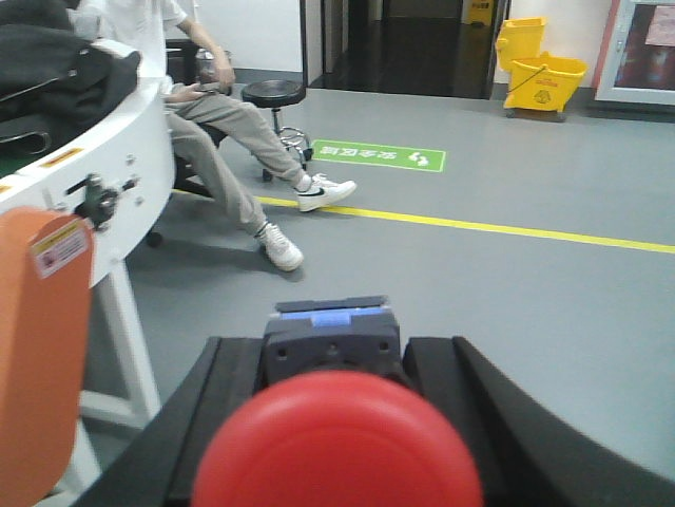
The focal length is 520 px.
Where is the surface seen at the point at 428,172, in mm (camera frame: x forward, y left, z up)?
(2647, -468, 331)

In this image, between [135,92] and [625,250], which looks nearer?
[135,92]

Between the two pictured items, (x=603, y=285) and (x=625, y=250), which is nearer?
(x=603, y=285)

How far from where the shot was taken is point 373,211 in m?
2.320

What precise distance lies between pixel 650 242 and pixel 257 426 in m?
2.366

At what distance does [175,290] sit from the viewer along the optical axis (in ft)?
6.134

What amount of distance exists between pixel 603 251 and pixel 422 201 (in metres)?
0.769

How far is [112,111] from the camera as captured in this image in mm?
1064

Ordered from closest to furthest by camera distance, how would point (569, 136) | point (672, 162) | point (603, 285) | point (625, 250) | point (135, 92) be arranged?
point (135, 92)
point (603, 285)
point (625, 250)
point (672, 162)
point (569, 136)

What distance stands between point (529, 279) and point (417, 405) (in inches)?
76.43

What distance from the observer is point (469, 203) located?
236.9 centimetres

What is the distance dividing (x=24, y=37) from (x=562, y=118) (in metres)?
2.997

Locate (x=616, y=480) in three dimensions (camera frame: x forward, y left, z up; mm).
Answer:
(71, -38, -33)

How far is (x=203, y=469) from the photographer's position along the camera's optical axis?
2.93 inches

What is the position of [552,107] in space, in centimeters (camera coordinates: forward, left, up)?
(316.0, -130.0, 78.8)

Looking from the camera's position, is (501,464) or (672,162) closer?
(501,464)

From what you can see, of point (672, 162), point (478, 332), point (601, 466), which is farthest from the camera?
point (672, 162)

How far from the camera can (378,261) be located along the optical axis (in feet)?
6.543

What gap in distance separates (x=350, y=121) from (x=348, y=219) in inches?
47.67

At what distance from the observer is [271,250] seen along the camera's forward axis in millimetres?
1948

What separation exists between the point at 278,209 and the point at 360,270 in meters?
0.594

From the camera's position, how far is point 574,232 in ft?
7.024

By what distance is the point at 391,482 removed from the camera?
0.242 ft
